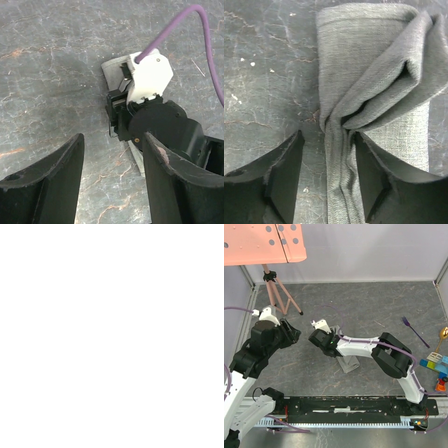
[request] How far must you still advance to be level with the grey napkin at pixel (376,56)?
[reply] 1.1 inches
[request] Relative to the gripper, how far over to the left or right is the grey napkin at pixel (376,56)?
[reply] Right by 1.2 inches
